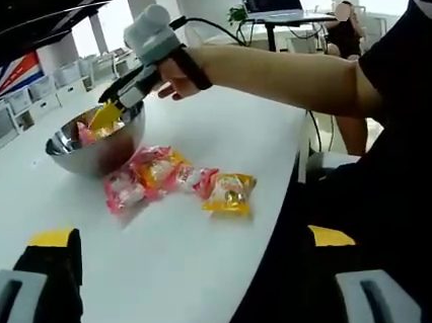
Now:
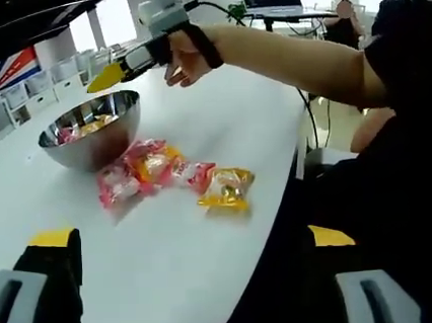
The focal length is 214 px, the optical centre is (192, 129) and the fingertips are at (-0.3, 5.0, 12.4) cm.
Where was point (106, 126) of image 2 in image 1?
[113, 133]
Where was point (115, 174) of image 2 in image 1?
[121, 180]
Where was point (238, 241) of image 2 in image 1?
[241, 244]
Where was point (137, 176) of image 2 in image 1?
[142, 182]
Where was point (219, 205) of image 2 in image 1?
[223, 209]
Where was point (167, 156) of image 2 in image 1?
[172, 162]
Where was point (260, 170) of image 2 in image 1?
[261, 175]
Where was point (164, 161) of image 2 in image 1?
[169, 167]
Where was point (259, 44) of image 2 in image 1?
[247, 63]
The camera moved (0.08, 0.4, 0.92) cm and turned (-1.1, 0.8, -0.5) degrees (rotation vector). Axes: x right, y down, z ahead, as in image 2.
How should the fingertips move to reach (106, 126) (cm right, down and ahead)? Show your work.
Match in image 1: (113, 133)
Lens distortion: small
Without the rotation = (113, 133) rotated by (1.1, -0.8, 0.5) degrees = (110, 128)
Shift in x = 110 − 106 = 4 px, too small to triangulate
Depth by eye ≈ 27.1 cm
Right of the camera ≈ -11.4 cm
Down from the camera ≈ -0.4 cm
Offset = (right, down, depth) − fingertips = (-11.4, -0.4, 27.1) − (-0.3, 5.0, 12.4) = (-11.1, -5.4, 14.7) cm
Would closing now pinch that exact spot? no
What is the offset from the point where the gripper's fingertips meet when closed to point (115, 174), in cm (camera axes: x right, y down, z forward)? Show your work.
Match in image 1: (121, 180)
Lens distortion: small
Without the rotation = (121, 180) rotated by (1.1, -0.8, 0.5) degrees = (118, 175)
Shift in x = 118 − 115 = 3 px, too small to triangulate
Depth by eye ≈ 29.1 cm
Right of the camera ≈ -11.1 cm
Down from the camera ≈ 6.5 cm
Offset = (right, down, depth) − fingertips = (-11.1, 6.5, 29.1) − (-0.3, 5.0, 12.4) = (-10.8, 1.5, 16.7) cm
Would closing now pinch that exact spot? no
